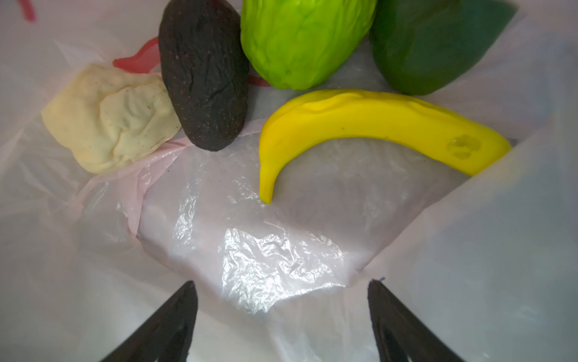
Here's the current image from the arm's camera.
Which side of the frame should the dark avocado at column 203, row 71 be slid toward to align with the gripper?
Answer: right
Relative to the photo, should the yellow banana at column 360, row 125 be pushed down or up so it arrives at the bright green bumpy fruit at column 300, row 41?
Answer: up
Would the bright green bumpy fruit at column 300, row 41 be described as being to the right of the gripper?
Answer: Yes
